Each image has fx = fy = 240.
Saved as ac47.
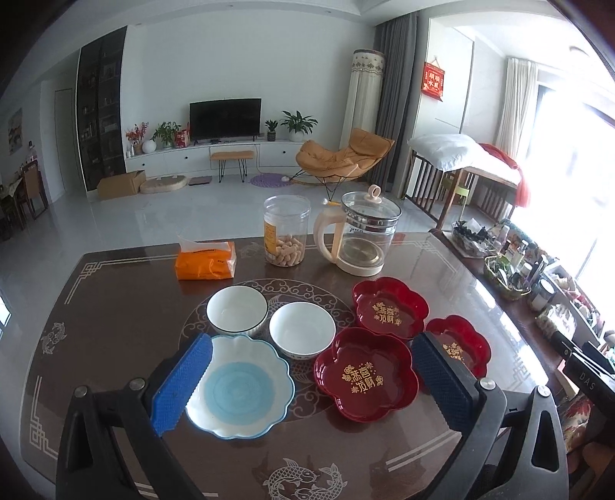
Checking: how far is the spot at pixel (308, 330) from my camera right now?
Estimated at 41.6 centimeters.
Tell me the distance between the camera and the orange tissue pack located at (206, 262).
That's 49.9 centimeters.
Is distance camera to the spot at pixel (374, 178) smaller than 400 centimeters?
yes
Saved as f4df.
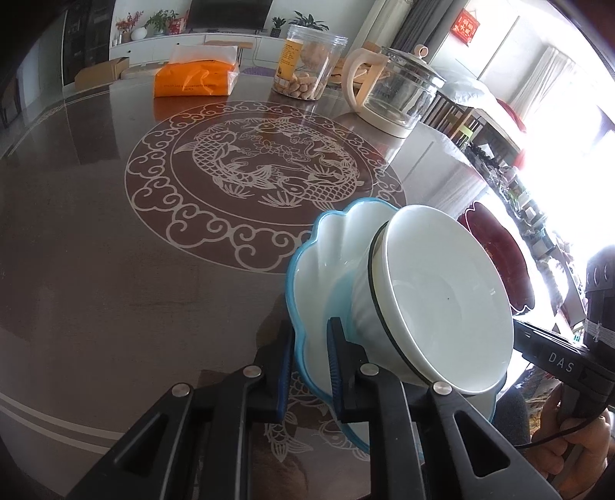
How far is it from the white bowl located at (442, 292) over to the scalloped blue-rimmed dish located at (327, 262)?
About 8.2 centimeters, straight-line.
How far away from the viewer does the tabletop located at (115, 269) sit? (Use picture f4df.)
About 13.4 centimeters from the camera.
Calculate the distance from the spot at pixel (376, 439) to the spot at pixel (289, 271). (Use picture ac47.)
roughly 41.5 centimeters
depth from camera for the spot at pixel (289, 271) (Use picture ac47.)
I'd say 57.5 centimeters.
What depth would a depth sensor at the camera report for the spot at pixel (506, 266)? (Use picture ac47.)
72.6 centimeters.
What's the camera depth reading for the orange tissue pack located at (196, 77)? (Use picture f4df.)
26.1 centimeters.
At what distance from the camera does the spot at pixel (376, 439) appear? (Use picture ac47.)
Close to 28.2 centimeters.
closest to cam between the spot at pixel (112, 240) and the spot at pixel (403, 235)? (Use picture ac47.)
The spot at pixel (403, 235), I think.
